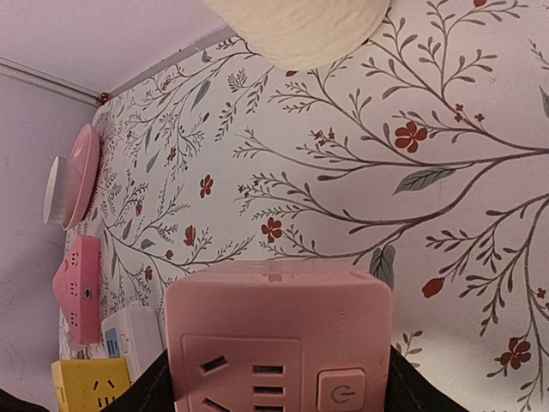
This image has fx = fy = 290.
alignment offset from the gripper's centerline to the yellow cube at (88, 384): Left: 14.7 centimetres, then down: 10.9 centimetres.
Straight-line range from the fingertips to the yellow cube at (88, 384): 18.5 centimetres.
